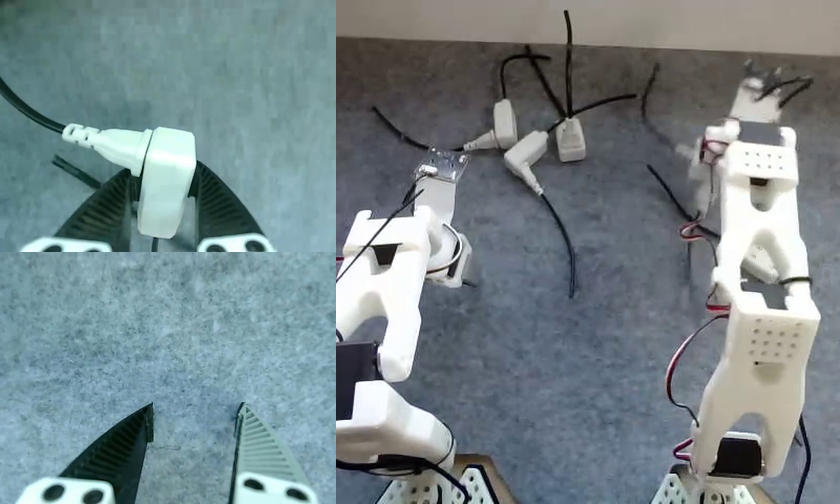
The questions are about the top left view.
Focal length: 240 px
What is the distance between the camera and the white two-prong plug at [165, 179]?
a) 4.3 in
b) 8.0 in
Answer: a
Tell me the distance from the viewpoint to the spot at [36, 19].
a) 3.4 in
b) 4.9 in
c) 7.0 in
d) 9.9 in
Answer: c
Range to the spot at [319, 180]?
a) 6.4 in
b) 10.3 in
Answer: a
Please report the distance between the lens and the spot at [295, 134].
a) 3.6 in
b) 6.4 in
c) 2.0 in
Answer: b
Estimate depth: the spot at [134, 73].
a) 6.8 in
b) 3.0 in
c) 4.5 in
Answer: a
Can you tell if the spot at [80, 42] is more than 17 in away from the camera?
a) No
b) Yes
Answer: a
